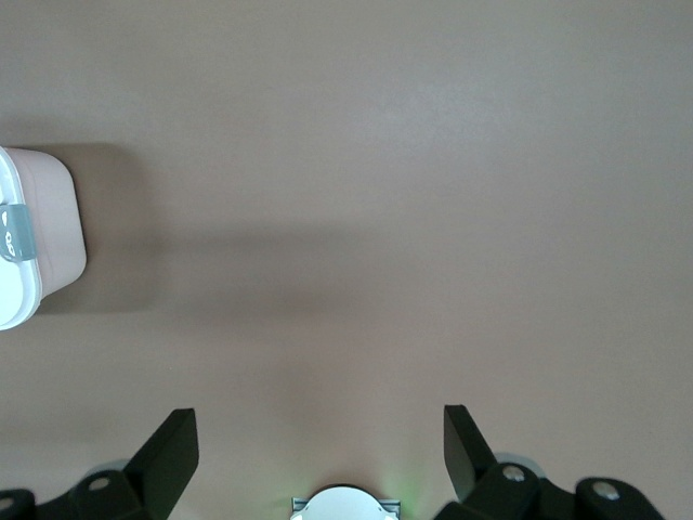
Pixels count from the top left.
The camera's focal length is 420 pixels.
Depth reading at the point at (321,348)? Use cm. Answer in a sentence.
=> The distance from the camera to the point at (321,348) is 65.2 centimetres.
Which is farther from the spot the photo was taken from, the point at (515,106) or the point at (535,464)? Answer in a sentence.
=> Depth comparison of the point at (515,106) and the point at (535,464): the farther is the point at (535,464).
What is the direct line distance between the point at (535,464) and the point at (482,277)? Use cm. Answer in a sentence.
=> In the real scene, the point at (535,464) and the point at (482,277) are separated by 33.6 centimetres, point to point.
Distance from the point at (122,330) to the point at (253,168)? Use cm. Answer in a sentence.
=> In the real scene, the point at (253,168) and the point at (122,330) are separated by 33.7 centimetres, point to point.
